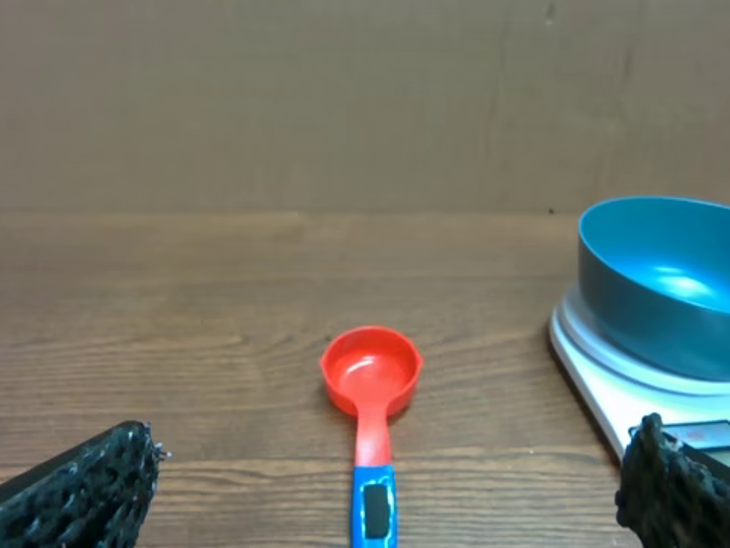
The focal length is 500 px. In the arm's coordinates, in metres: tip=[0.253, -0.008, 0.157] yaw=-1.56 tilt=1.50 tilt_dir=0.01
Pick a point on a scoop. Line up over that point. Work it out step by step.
Scoop: pixel (370, 360)
Going straight down, the gripper lands: below the picture
Offset right in the picture ≈ -0.012 m
Offset up in the picture ≈ 0.211 m
Picture right, in the arm's axes = (cos(yaw), sin(yaw)) = (cos(-1.56), sin(-1.56)) = (0.011, -1.000)
Picture up, in the arm's axes = (-sin(yaw), cos(yaw)) = (1.000, 0.011)
Move = offset right · picture right + offset up · picture up = -0.012 · (0.011, -1.000) + 0.211 · (1.000, 0.011) = (0.211, 0.014) m
Target = tip + move = (0.253, -0.008) + (0.211, 0.014) = (0.464, 0.006) m
Length of the move = √(0.211² + 0.014²) = 0.211 m
Lined up before the move (within 0.02 m)? 0.211 ≥ 0.02, so no
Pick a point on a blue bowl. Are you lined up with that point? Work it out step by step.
Blue bowl: pixel (718, 291)
Going straight down, the gripper lands: below the picture
Offset right in the picture ≈ 0.260 m
Offset up in the picture ≈ 0.264 m
Picture right, in the arm's axes = (cos(yaw), sin(yaw)) = (cos(-1.56), sin(-1.56)) = (0.011, -1.000)
Picture up, in the arm's axes = (-sin(yaw), cos(yaw)) = (1.000, 0.011)
Move = offset right · picture right + offset up · picture up = 0.260 · (0.011, -1.000) + 0.264 · (1.000, 0.011) = (0.267, -0.257) m
Target = tip + move = (0.253, -0.008) + (0.267, -0.257) = (0.520, -0.265) m
Length of the move = √(0.267² + (-0.257)²) = 0.371 m
Lined up (within 0.02 m)? 0.371 ≥ 0.02, so no
